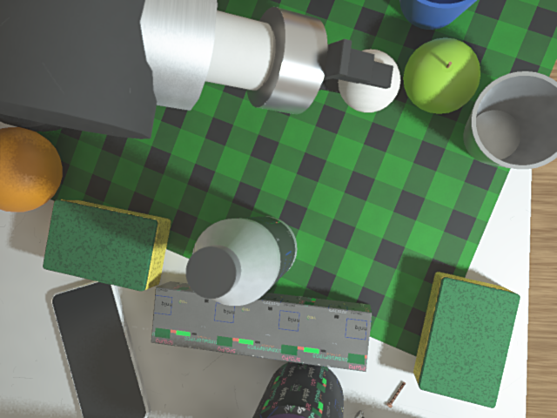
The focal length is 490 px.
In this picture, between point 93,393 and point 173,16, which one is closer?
point 173,16

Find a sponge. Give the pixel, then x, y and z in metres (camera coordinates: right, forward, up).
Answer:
(466, 339), at (0.152, 0.399, -0.105)

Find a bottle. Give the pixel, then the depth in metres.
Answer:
(240,259), 0.301 metres

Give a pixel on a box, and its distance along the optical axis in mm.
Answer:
(265, 326), 424 mm

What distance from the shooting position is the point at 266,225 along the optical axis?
0.36 meters

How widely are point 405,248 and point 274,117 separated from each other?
6.69 inches

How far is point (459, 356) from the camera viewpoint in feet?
1.31

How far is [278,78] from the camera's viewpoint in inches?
11.42

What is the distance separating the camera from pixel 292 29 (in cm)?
28.9

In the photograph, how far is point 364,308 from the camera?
1.398 ft

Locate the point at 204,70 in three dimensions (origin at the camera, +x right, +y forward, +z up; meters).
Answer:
(-0.040, 0.264, 0.074)

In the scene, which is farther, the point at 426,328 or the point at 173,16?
the point at 426,328

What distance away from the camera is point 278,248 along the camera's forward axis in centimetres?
35.0

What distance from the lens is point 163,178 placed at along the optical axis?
0.48 m

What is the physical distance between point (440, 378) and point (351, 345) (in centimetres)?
7.6

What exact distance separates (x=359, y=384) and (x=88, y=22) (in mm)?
371

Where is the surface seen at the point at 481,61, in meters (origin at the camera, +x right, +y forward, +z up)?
(0.179, 0.434, 0.130)

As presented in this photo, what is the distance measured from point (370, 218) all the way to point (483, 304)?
118 millimetres

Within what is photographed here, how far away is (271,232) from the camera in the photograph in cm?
35.6

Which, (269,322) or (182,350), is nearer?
(269,322)
